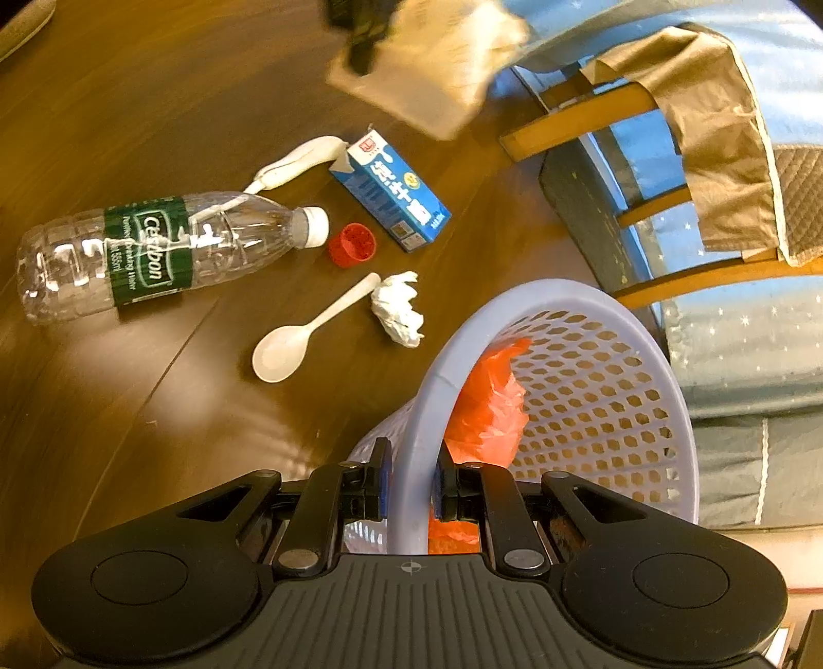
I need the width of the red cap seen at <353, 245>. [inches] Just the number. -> 1.7
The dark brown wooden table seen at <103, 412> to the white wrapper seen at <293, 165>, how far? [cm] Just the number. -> 24.8
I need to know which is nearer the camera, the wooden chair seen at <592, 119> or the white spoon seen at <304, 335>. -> white spoon
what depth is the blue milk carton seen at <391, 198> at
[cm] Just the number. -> 33.0
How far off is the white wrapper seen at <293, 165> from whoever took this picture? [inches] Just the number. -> 11.6
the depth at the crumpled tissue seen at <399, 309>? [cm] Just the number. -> 33.2
